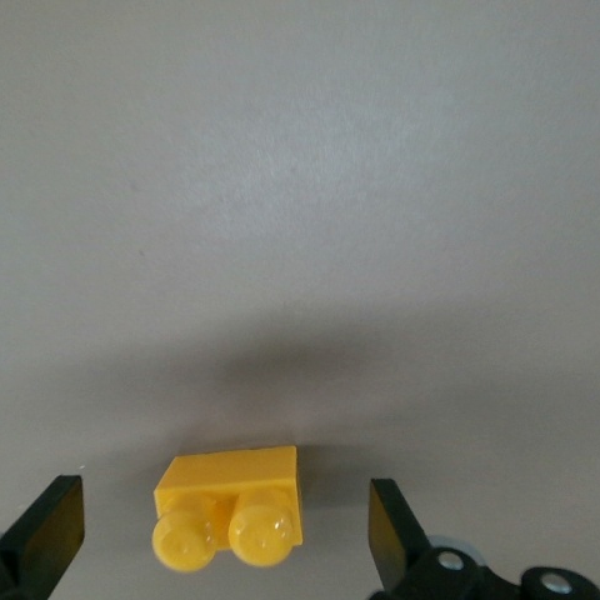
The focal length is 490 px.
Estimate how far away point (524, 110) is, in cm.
21.7
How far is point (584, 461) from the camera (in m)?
0.23
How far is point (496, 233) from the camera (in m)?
0.22
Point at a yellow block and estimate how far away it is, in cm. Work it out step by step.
Pixel: (220, 500)
Edge pixels: (158, 515), (299, 504)
Apparent span = √((299 - 158)² + (515 - 504)²) = 141 px
Real span ≈ 5.9 cm
Depth = focal length × real span / apparent span = 490 × 5.9 / 141 = 20.5 cm
